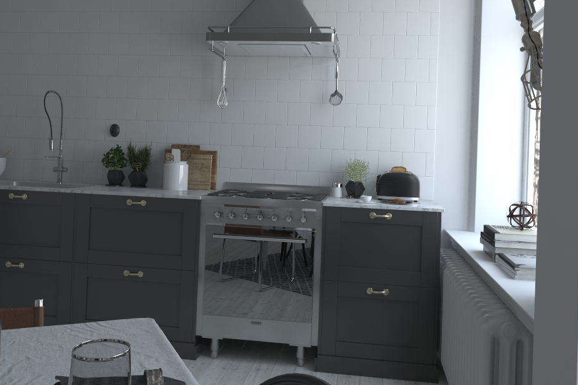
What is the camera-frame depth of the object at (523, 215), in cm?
288.3
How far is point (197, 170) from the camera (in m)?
4.157
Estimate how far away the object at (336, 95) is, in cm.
394.8
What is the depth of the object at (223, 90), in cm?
404.4
